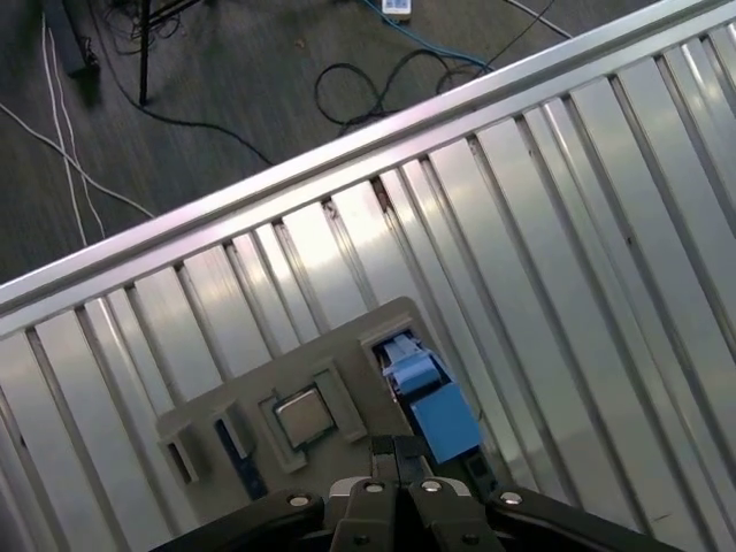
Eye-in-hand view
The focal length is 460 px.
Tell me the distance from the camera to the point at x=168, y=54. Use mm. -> 1184
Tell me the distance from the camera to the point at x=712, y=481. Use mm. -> 340
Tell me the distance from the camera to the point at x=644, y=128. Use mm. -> 346
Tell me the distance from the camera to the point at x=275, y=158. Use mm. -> 1185
